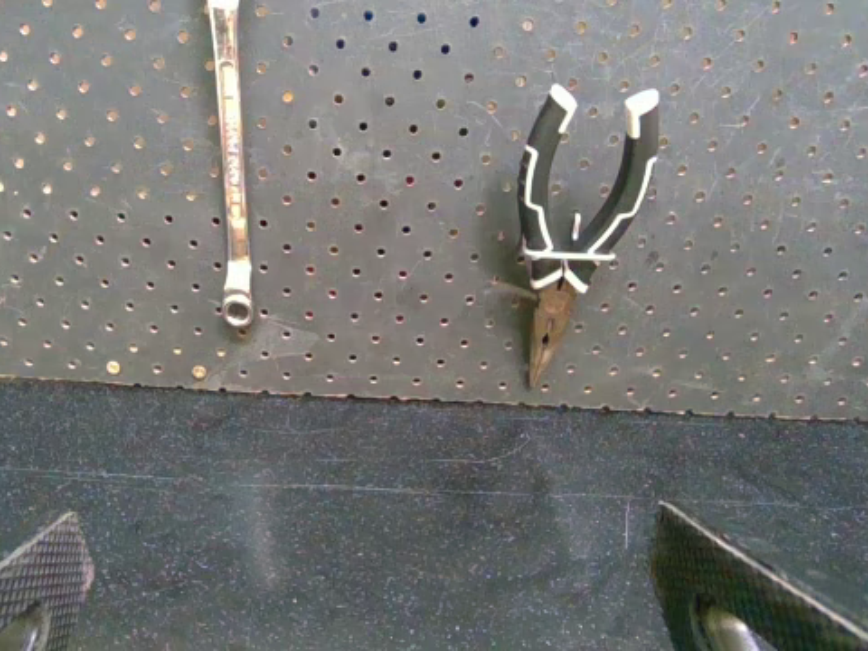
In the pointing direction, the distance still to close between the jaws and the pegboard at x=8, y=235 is 0.23 meters.
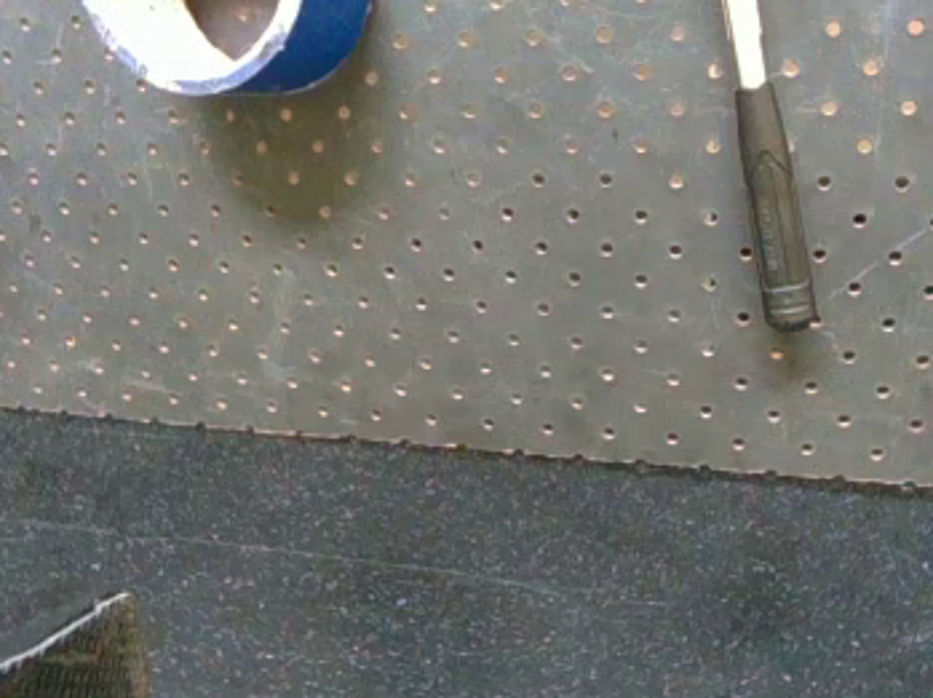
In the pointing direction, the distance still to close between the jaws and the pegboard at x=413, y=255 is 0.26 meters.
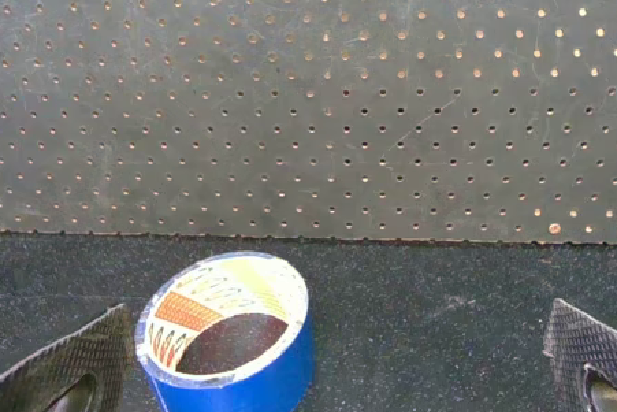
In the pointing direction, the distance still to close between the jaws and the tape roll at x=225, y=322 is 0.14 meters.
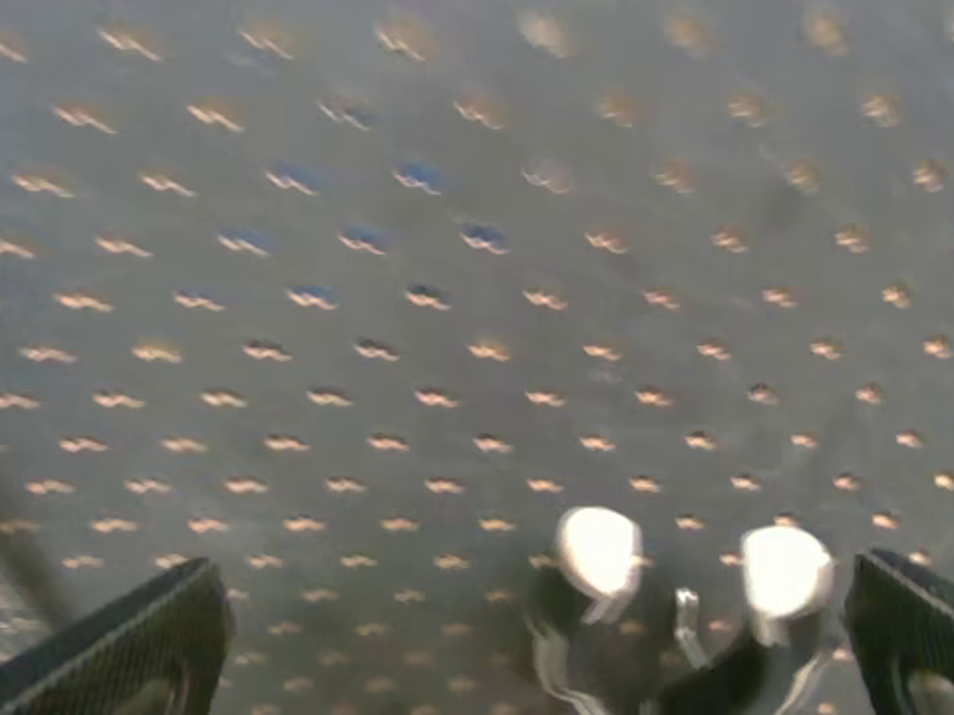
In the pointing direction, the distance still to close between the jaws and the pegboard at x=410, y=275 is 0.06 meters.
